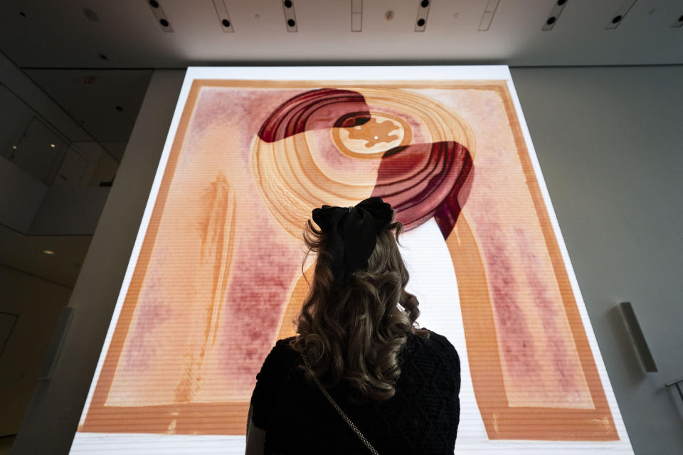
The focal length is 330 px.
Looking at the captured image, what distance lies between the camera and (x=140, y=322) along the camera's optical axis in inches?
76.8

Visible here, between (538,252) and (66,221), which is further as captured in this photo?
(66,221)

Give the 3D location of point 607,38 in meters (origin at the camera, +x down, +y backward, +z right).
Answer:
(-1.55, -2.69, 2.17)

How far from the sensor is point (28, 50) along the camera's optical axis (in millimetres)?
2900

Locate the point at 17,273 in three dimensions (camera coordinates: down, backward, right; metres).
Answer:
(0.64, -4.57, -4.49)

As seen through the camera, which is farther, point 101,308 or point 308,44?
point 308,44

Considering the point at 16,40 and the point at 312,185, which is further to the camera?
the point at 16,40

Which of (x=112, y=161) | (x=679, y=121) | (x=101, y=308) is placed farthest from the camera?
(x=112, y=161)

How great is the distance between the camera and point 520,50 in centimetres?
279

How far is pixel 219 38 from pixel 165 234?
5.57 ft

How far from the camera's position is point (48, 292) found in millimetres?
5207

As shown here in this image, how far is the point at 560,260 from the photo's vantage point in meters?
2.11

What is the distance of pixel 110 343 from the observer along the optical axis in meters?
1.90

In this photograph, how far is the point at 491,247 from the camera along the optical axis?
2.15m

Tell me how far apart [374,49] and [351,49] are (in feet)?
0.63

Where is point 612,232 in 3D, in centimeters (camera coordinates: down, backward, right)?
(4, -231, 190)

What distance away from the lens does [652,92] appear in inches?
112

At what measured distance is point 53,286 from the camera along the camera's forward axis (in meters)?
5.34

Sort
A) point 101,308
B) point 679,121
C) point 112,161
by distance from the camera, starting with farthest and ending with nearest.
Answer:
point 112,161
point 679,121
point 101,308

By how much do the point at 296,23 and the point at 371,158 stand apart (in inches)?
49.2

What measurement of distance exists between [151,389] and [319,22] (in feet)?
8.96

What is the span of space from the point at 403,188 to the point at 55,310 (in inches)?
241

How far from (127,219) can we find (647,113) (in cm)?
421
